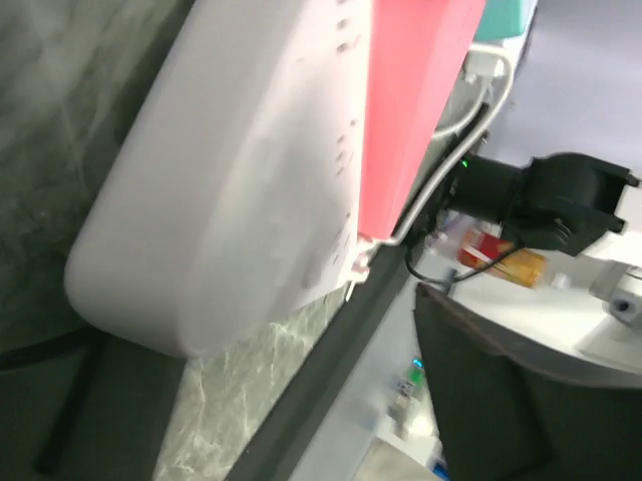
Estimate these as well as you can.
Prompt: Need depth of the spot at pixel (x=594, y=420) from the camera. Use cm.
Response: Roughly 5.3 centimeters.

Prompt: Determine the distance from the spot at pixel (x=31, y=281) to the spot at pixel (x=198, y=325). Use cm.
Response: Roughly 5.1 centimeters.

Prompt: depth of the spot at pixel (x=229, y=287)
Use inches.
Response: Roughly 3.5 inches.

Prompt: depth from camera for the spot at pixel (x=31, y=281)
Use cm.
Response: Roughly 9.8 centimeters.

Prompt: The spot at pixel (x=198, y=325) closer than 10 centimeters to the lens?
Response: Yes.

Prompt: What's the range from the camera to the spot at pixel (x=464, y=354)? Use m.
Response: Roughly 0.098 meters.

